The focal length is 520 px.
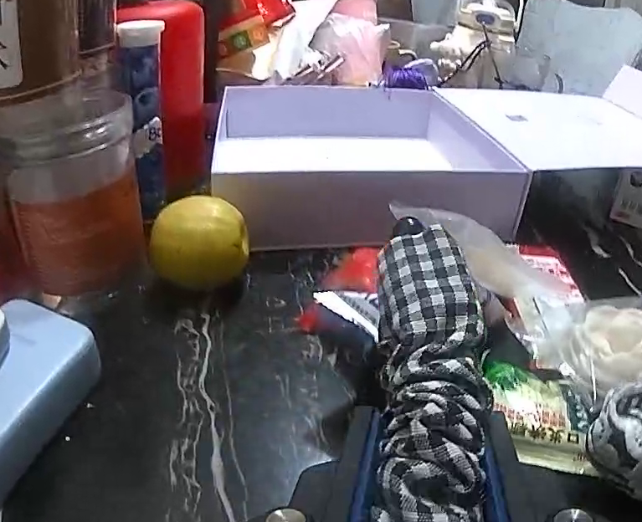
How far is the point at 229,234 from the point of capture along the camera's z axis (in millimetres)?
287

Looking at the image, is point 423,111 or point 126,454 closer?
point 126,454

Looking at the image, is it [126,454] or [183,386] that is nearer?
[126,454]

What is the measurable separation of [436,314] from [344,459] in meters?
0.042

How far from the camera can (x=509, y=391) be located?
0.227 m

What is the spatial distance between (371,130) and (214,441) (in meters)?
0.397

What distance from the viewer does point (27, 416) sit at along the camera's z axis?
0.619 ft

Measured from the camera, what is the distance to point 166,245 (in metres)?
0.281

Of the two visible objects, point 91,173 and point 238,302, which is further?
point 238,302

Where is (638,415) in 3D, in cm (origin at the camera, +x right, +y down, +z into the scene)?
(10.9, 5.4, 14.9)

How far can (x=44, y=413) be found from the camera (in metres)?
0.200

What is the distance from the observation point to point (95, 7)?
27.2 centimetres

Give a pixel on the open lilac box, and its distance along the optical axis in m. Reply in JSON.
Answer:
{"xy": [366, 192], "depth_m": 0.335}

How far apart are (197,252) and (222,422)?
97 mm

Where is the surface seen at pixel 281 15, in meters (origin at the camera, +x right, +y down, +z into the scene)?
(-0.059, -0.300, 0.583)

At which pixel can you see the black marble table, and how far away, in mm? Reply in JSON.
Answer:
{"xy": [157, 394], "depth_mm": 238}

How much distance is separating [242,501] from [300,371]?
0.081 metres

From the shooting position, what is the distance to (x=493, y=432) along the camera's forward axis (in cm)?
9.9

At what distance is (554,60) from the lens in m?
0.875
